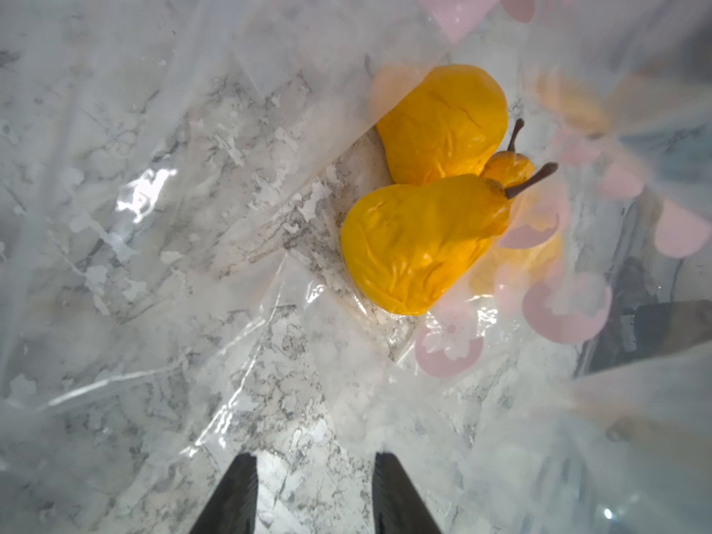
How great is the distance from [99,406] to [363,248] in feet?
0.423

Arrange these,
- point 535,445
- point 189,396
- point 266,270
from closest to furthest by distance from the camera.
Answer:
point 189,396 < point 266,270 < point 535,445

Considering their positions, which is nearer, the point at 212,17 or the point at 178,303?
the point at 178,303

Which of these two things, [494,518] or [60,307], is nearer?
[60,307]

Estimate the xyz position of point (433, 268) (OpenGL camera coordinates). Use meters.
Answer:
(0.036, -0.001, -0.170)

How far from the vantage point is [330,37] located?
0.229 m

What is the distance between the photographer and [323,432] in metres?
0.176

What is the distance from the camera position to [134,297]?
0.432ft

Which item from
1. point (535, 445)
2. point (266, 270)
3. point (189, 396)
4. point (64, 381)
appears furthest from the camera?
point (535, 445)

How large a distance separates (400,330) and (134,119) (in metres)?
0.180

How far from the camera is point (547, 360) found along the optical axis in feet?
1.056

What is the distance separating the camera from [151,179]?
0.144m

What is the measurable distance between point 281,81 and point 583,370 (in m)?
0.357

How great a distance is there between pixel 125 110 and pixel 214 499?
153 millimetres

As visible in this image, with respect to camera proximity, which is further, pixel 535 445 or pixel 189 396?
pixel 535 445

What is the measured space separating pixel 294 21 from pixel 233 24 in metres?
0.044

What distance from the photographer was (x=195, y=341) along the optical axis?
14.4cm

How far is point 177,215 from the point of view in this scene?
148 mm

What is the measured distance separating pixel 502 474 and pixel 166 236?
0.871 ft

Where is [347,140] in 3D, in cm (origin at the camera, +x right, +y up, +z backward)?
(-0.7, 7.6, -22.2)

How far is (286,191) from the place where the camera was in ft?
0.614

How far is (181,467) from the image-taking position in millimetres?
132

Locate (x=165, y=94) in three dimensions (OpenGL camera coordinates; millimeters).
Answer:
(-92, 77, -155)
